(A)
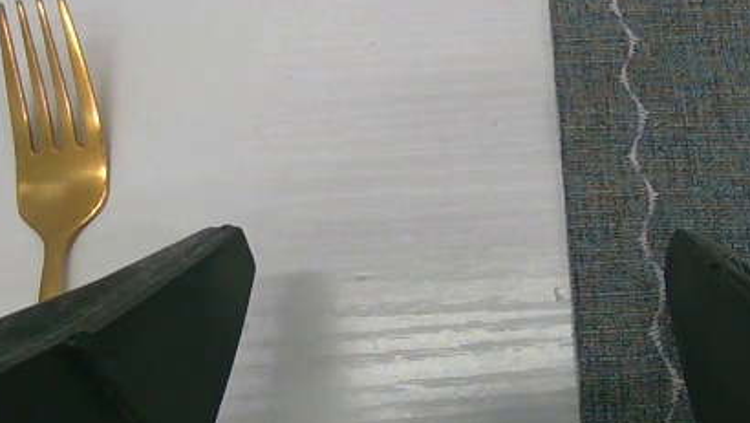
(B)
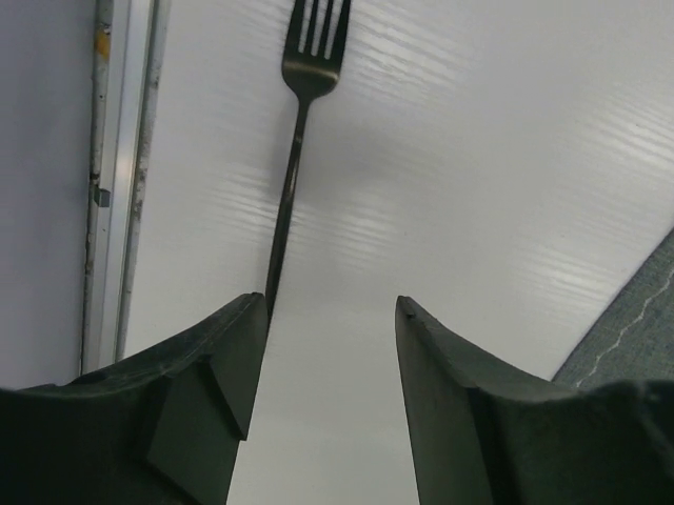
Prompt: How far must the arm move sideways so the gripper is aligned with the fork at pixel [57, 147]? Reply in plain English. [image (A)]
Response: My estimate is 11.2 cm left.

